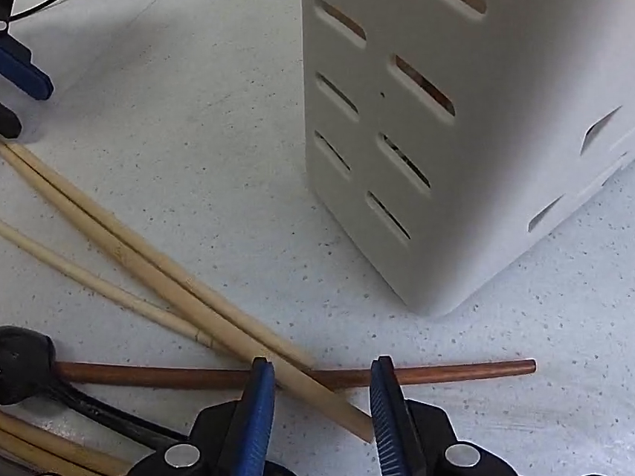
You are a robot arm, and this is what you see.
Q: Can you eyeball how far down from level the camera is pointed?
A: 60°
